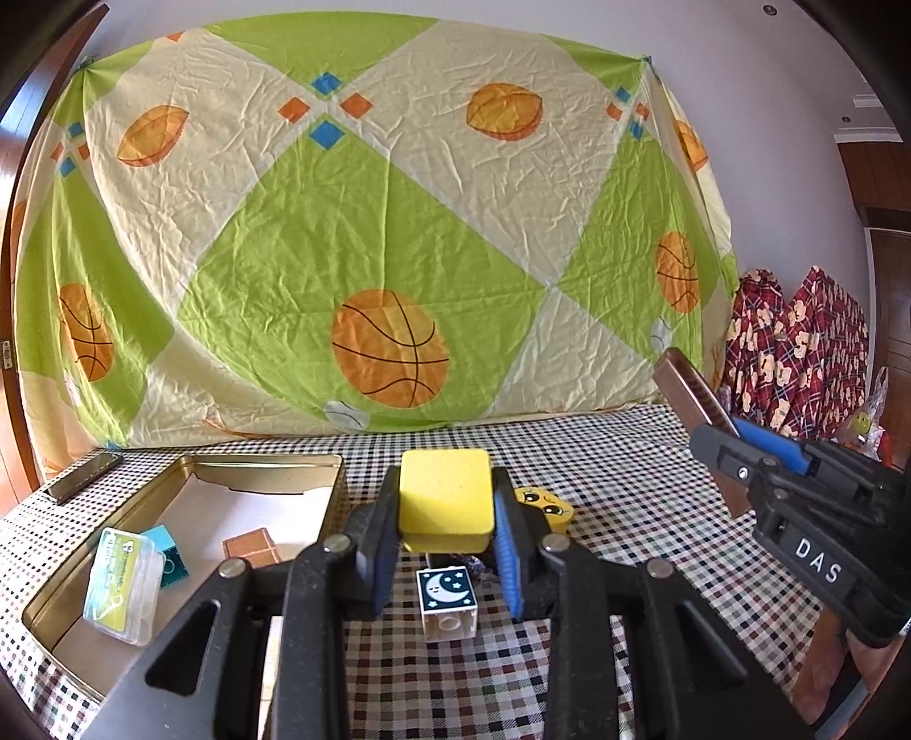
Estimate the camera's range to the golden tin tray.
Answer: 24.0 cm
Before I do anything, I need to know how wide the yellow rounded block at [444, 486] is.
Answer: 2.8 cm
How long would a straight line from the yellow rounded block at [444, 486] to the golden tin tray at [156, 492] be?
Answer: 31.9 cm
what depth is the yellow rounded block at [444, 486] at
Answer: 10.4 cm
